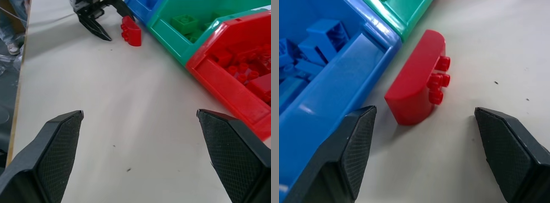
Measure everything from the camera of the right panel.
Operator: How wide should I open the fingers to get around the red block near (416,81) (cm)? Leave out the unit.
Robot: 2.8
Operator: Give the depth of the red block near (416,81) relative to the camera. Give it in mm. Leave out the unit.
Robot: 92
